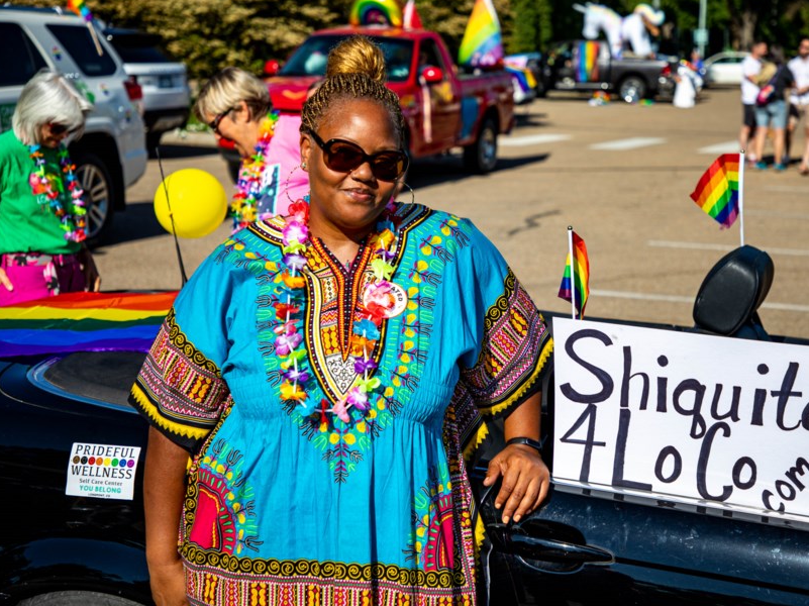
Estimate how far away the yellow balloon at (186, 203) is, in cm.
388.1
